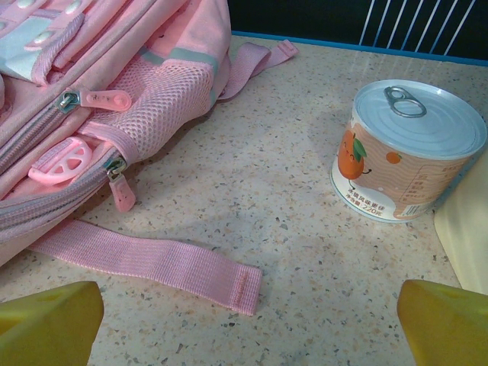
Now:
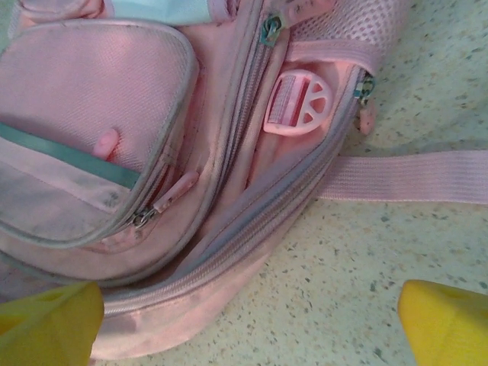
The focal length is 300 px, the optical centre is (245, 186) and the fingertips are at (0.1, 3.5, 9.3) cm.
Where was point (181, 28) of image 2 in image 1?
[10, 78]
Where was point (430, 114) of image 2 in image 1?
[177, 215]
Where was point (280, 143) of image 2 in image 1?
[35, 189]
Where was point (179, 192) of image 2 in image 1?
out of view
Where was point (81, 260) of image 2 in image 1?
out of view
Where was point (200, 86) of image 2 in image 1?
out of view
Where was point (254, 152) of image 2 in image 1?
[9, 192]
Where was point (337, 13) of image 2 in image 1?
[125, 113]
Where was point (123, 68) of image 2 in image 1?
out of view
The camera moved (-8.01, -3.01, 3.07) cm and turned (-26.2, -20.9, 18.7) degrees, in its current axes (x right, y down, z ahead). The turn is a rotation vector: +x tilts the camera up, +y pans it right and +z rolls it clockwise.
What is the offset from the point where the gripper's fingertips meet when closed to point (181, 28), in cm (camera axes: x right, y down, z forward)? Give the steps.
Same point in image 1: (10, 78)
Lens distortion: small
Corrected for the turn = (10, 78) rotated by (26.2, 20.9, -18.7) degrees = (80, 7)
Disparity in x = 80 - 181 = -101 px
Pixels from centre = 80 - 245 = -165 px
Depth = (focal length × move right - pixels from centre × move ahead) / disparity = (300 × (-8.01) - (-165) × 3.07) / (-101) = (-2403 - (-506.55)) / (-101) = -1896.45 / (-101) = 18.8 cm
Right of the camera = (x - centre x) × depth / focal length = (181 - 245) × 18.8 / 300 = -4.0 cm
Down from the camera = (y - centre y) × depth / focal length = (28 - 186) × 18.8 / 300 = -9.9 cm
From the fingertips = (right, down, depth) - fingertips = (-4.0, -9.9, 18.8) - (0.1, 3.5, 9.3) = (-4.1, -13.4, 9.5) cm
Between the fingers? no
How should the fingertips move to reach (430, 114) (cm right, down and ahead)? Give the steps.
Same point in image 1: (177, 215)
Lens distortion: small
Corrected for the turn = (177, 215) rotated by (26.2, 20.9, -18.7) degrees = (277, 77)
Disparity in x = 277 - 430 = -153 px
Pixels from centre = 277 - 245 = 32 px
Depth = (focal length × move right - pixels from centre × move ahead) / disparity = (300 × (-8.01) - 32 × 3.07) / (-153) = (-2403 - 98.24) / (-153) = -2501.24 / (-153) = 16.3 cm
Right of the camera = (x - centre x) × depth / focal length = (430 - 245) × 16.3 / 300 = 10.1 cm
Down from the camera = (y - centre y) × depth / focal length = (114 - 186) × 16.3 / 300 = -3.9 cm
From the fingertips = (right, down, depth) - fingertips = (10.1, -3.9, 16.3) - (0.1, 3.5, 9.3) = (10.0, -7.4, 7.0) cm
Between the fingers? no
